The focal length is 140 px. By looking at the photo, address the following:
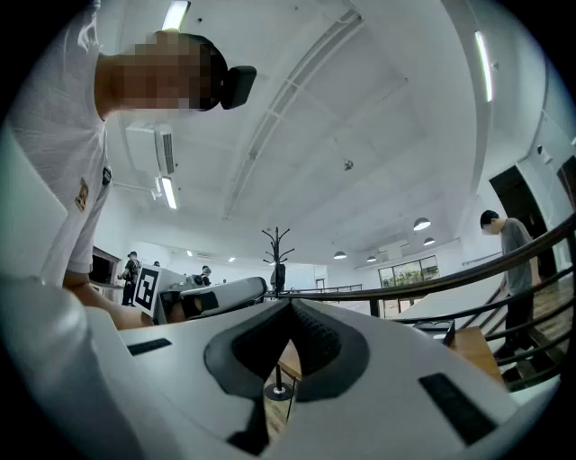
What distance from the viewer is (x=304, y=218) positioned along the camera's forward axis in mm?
5473

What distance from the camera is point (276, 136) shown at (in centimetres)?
251.5

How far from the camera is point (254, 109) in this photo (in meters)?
1.885

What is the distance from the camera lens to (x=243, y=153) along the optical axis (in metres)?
2.608

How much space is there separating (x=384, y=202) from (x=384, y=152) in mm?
2144

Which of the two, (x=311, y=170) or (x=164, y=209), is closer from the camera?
(x=311, y=170)

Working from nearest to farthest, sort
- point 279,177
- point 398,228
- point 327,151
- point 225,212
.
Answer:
point 327,151
point 279,177
point 225,212
point 398,228

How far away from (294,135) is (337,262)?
6.218 m

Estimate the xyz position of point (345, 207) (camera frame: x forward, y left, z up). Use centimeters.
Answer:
(472.8, -202.2, 90.8)

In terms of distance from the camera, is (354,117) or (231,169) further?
(231,169)

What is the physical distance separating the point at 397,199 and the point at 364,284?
502.4 centimetres

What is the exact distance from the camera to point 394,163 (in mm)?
2945

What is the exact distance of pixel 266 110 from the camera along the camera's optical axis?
6.100 feet

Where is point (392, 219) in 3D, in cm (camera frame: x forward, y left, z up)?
(512.7, -451.8, 53.6)

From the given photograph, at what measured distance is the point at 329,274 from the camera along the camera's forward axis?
665.3 centimetres

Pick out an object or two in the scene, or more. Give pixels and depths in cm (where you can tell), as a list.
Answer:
- coat stand [276, 256]: 156.9 cm
- person [517, 280]

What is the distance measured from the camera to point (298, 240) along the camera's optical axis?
6394mm

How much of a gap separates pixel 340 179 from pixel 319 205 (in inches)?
50.62
